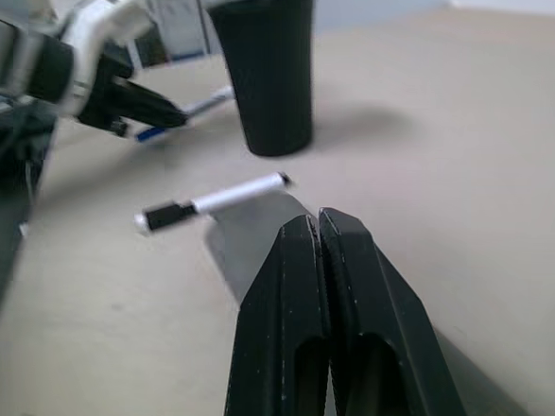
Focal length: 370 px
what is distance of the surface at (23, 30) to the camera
approximately 257 millimeters

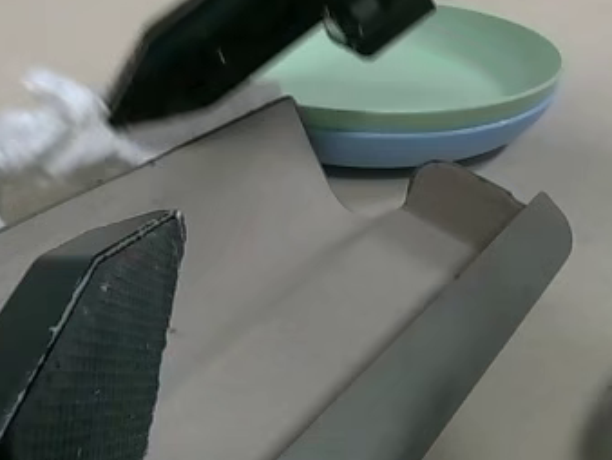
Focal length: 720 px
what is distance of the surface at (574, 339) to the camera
approximately 213 millimeters

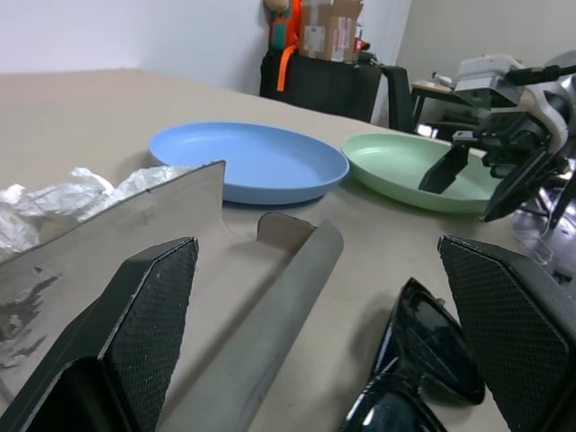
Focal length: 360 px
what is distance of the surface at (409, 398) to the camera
approximately 132 millimeters

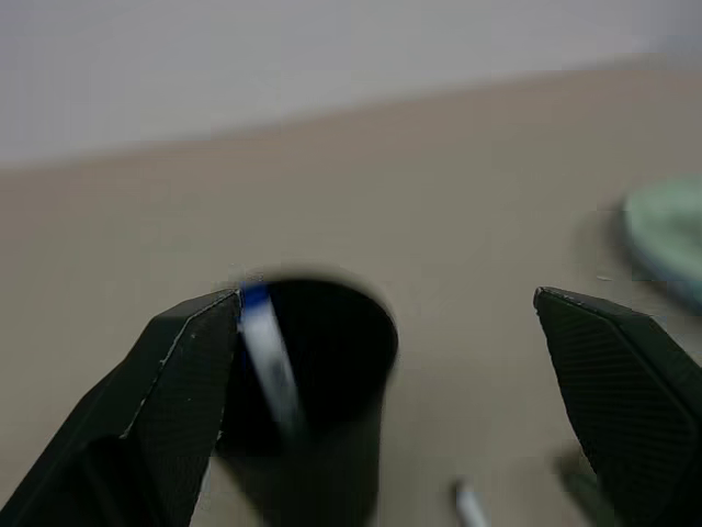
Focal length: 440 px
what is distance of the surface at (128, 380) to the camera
approximately 63 millimeters

